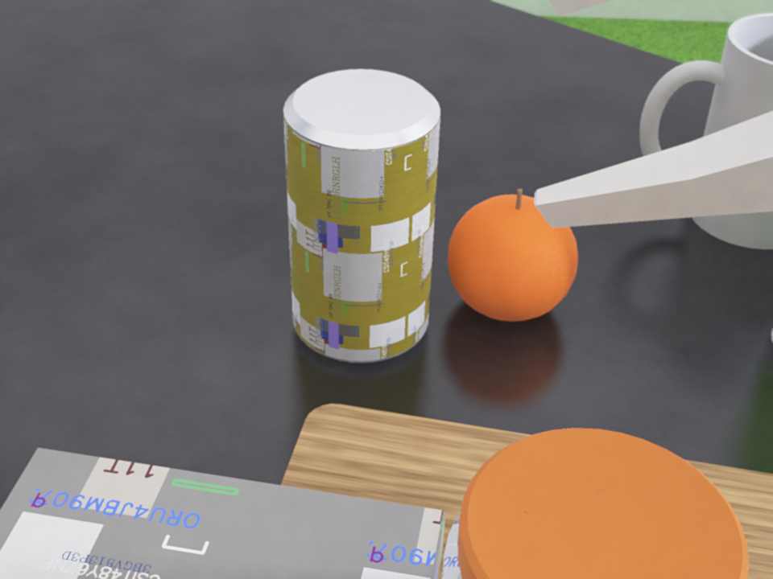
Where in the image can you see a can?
[361,211]

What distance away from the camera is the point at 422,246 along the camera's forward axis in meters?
0.467

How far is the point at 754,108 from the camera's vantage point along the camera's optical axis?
0.531m

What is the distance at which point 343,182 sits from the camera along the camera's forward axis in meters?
0.430

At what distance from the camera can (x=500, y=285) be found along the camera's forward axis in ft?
1.600

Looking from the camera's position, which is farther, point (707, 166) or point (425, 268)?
point (425, 268)

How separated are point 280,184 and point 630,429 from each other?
10.14 inches

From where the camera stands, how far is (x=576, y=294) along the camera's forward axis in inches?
21.25

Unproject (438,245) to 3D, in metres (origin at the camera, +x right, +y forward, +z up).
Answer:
(0.028, 0.571, 0.024)

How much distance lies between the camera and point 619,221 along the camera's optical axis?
294mm

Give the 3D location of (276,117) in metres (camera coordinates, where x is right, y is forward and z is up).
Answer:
(-0.071, 0.679, 0.111)

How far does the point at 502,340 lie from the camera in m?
0.510

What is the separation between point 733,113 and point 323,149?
238 millimetres

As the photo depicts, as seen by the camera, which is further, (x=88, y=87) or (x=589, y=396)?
(x=88, y=87)

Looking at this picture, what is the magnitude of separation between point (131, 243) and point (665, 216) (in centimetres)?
35.2

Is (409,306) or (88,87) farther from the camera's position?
(88,87)

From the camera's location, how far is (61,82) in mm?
711

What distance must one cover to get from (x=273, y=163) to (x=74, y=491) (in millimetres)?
284
